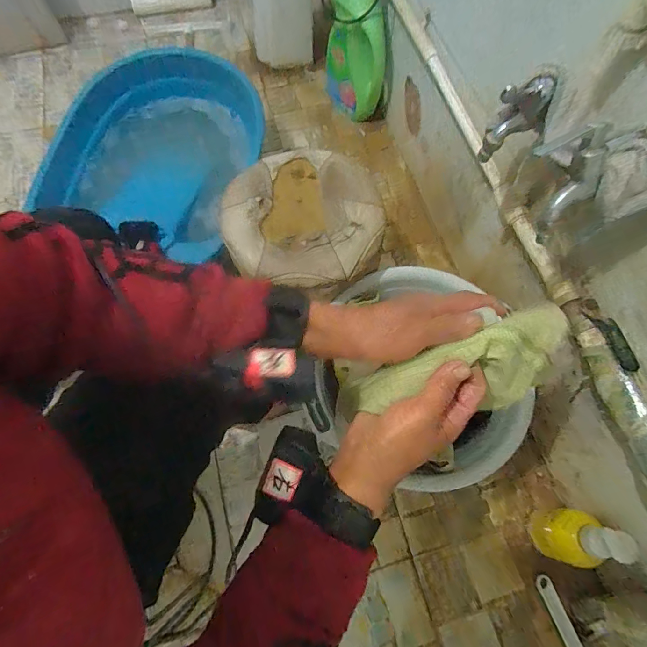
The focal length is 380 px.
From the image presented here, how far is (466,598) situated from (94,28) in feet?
5.899

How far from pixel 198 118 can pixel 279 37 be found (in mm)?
492

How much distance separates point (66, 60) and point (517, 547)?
1.723 meters

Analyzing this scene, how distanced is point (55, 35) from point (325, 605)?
5.508 ft

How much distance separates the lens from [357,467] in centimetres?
27.3

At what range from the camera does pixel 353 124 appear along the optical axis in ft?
3.396

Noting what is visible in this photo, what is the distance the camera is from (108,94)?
873mm

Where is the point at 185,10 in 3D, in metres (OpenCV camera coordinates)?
(-0.455, -1.030, 1.236)

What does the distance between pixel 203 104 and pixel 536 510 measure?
1.171 m

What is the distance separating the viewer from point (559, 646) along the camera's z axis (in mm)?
626

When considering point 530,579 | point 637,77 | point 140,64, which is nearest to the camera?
point 637,77

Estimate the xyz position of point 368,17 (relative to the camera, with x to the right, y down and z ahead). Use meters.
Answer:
(0.098, -0.670, 0.823)

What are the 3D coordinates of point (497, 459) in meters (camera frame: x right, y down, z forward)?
(0.268, 0.210, 0.580)

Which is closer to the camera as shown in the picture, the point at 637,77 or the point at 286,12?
the point at 637,77

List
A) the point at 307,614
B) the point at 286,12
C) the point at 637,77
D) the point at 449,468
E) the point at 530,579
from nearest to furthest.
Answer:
1. the point at 307,614
2. the point at 637,77
3. the point at 449,468
4. the point at 530,579
5. the point at 286,12

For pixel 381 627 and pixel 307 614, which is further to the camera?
pixel 381 627

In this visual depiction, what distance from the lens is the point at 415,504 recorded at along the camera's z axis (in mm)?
708

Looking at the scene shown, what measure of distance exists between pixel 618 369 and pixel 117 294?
52.7 cm

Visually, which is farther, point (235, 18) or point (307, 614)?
point (235, 18)

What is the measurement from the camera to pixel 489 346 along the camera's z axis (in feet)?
0.897

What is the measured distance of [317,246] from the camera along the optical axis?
0.609 metres

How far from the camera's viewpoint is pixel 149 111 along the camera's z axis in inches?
36.36

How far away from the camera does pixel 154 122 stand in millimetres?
928
